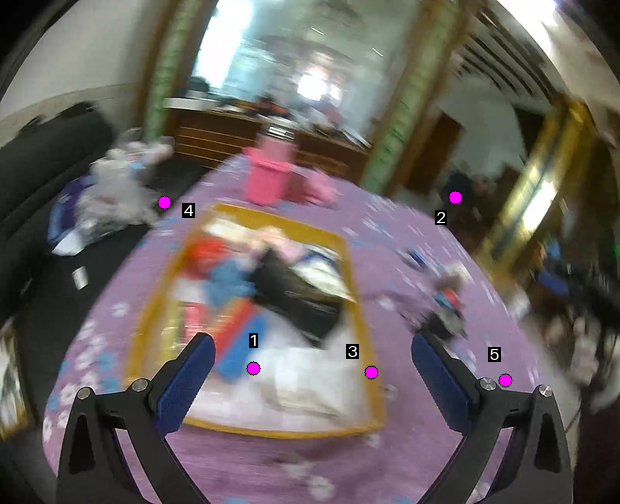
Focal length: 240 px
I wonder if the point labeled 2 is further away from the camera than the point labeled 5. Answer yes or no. Yes
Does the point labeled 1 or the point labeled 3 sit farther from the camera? The point labeled 3
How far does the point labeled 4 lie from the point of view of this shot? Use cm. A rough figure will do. 85 cm
